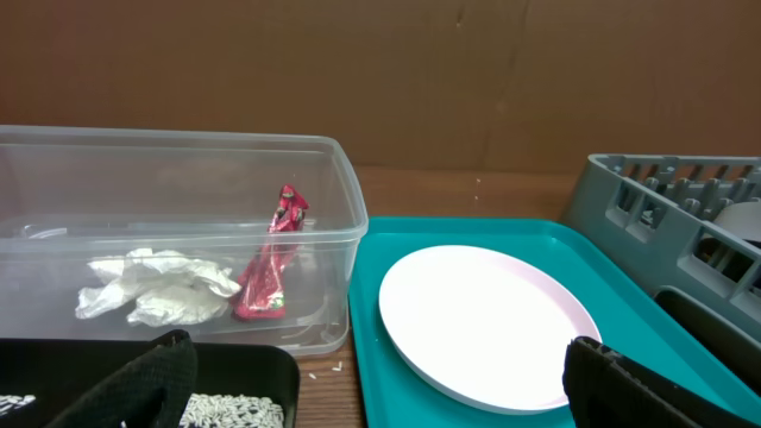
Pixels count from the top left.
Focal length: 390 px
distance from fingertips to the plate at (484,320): 0.266 meters
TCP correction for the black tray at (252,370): Left by 0.082 meters / down by 0.125 meters
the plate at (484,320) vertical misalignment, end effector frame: Down by 0.159 meters
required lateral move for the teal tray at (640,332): Right
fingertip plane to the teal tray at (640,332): 0.206 meters
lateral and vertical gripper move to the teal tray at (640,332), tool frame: Right by 0.244 meters / down by 0.186 meters
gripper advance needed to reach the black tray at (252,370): 0.106 meters
